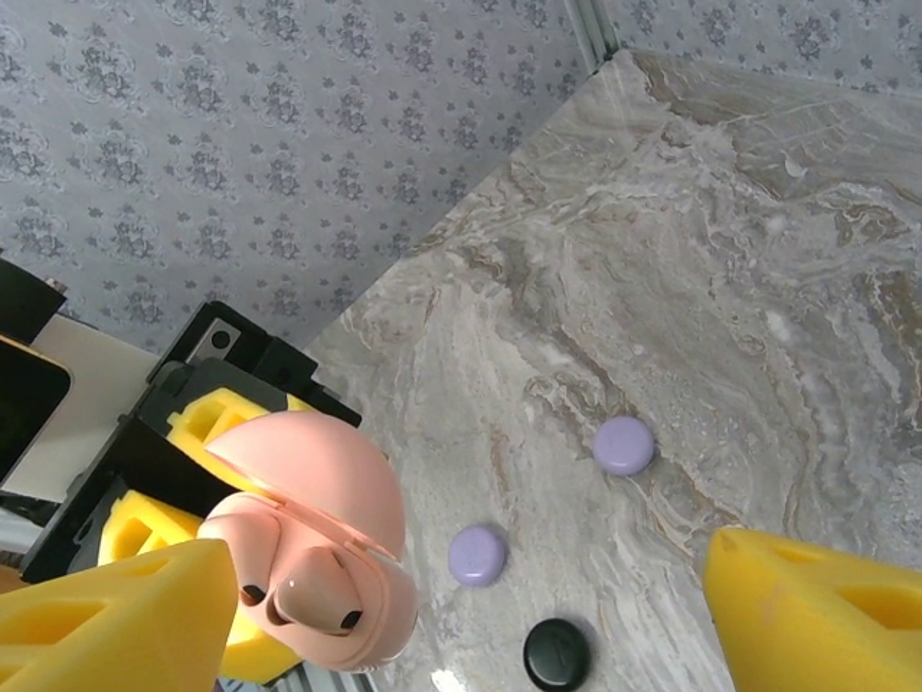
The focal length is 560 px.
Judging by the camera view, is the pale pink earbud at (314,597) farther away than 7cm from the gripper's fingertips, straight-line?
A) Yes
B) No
B
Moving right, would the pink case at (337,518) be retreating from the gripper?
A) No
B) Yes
A
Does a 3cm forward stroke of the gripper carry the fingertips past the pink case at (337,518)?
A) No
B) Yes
B
